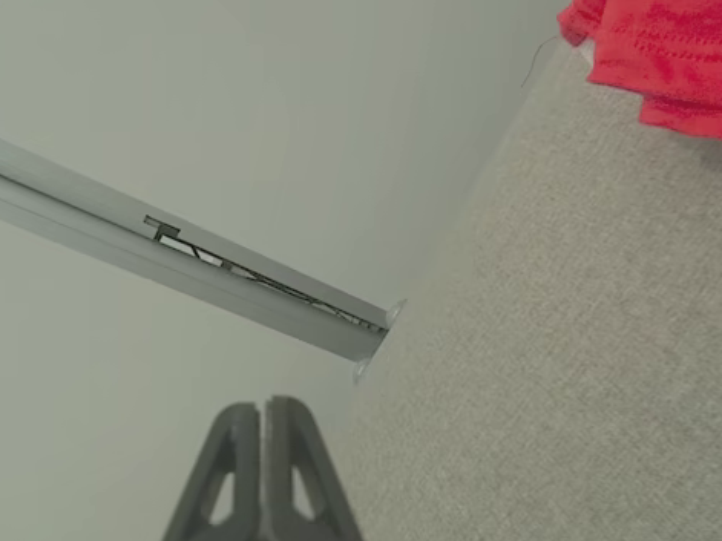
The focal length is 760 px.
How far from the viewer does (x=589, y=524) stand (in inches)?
9.12

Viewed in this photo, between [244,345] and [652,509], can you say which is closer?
[652,509]

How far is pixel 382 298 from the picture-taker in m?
0.763

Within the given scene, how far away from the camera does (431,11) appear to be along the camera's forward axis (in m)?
0.685

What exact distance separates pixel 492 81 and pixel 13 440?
23.38 inches

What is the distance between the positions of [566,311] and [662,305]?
0.048 metres

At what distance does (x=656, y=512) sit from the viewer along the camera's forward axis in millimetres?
212

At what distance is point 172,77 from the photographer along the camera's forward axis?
669 millimetres

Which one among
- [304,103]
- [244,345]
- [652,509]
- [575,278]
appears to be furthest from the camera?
[244,345]

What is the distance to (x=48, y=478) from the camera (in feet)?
2.533

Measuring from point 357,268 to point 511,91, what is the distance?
0.208 meters

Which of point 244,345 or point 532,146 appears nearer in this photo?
point 532,146

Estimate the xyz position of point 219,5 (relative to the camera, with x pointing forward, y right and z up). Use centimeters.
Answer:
(65.7, -12.2, 22.4)

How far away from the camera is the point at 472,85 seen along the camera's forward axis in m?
0.710

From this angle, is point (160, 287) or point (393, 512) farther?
point (160, 287)

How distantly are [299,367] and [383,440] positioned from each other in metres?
0.392

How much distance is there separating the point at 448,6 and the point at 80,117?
0.333 meters

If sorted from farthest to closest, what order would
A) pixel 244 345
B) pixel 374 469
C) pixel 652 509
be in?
pixel 244 345 > pixel 374 469 > pixel 652 509

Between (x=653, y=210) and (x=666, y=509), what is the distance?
112mm

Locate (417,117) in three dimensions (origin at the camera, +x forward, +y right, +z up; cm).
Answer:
(71.1, 4.7, 13.6)

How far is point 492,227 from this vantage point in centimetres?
40.0

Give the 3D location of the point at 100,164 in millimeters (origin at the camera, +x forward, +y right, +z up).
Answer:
(682, -240, 98)

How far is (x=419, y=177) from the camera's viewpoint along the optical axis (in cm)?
73.0
